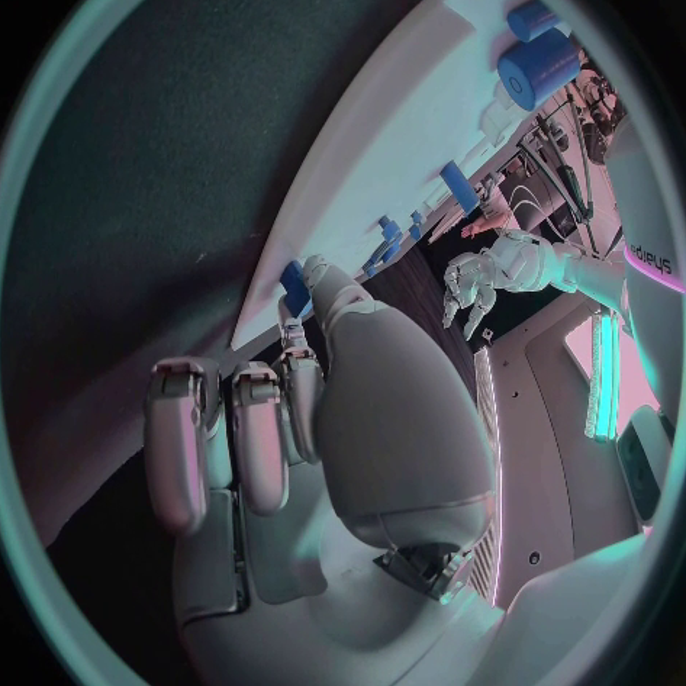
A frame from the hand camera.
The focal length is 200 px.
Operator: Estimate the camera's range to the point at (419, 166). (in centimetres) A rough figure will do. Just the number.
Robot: 9
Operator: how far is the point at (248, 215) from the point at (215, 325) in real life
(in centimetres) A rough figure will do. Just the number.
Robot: 7
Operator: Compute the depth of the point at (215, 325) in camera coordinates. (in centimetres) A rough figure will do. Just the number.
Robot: 11
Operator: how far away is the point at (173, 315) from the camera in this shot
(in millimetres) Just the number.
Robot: 72
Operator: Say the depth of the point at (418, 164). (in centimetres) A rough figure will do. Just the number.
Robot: 9
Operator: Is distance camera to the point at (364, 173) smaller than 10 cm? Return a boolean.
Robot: True
